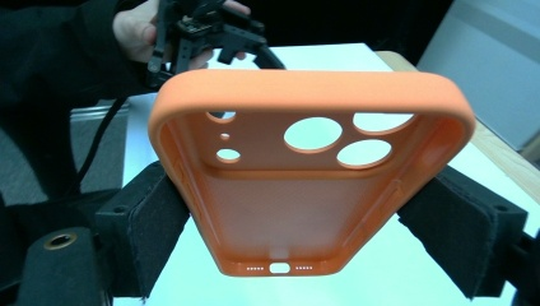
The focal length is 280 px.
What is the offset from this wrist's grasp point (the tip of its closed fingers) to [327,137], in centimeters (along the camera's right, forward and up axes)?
(7.7, 29.6, 2.9)

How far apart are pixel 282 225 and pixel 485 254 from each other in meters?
0.072

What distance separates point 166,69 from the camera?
0.243m

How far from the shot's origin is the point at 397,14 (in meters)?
1.405

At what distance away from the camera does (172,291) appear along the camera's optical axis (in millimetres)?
246

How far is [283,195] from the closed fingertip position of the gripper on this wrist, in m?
0.021

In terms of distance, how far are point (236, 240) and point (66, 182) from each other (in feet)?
1.656

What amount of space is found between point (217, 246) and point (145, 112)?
1.069 feet

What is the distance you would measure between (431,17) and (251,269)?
161.2 cm

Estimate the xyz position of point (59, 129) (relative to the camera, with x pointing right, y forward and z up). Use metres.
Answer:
(-0.335, 0.437, 0.037)

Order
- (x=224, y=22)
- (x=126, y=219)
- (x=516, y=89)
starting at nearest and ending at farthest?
(x=126, y=219), (x=224, y=22), (x=516, y=89)

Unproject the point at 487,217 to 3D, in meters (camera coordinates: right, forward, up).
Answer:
(0.050, 0.063, -0.015)

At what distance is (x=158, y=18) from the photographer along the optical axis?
0.248 m

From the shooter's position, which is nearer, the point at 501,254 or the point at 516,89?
the point at 501,254

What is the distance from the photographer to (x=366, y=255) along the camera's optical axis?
28.7cm

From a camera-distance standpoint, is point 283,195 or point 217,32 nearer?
point 283,195

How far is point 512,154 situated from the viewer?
0.451 meters

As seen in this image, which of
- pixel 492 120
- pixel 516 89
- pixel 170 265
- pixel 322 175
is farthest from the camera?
pixel 492 120

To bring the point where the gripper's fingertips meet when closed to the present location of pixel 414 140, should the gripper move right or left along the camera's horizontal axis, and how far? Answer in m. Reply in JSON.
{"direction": "right", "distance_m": 0.029}

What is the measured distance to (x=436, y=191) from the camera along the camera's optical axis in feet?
0.257

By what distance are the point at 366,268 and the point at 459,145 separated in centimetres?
25.0

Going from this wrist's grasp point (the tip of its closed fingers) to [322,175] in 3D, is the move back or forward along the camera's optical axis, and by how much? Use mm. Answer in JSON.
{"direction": "back", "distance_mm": 28}

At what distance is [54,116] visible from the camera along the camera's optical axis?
0.410m

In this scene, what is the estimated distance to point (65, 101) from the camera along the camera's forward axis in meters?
0.337

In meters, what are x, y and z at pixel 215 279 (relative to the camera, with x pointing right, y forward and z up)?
(-0.050, 0.256, -0.118)

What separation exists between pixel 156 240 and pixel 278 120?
0.046 m

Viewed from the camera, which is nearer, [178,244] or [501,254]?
[501,254]
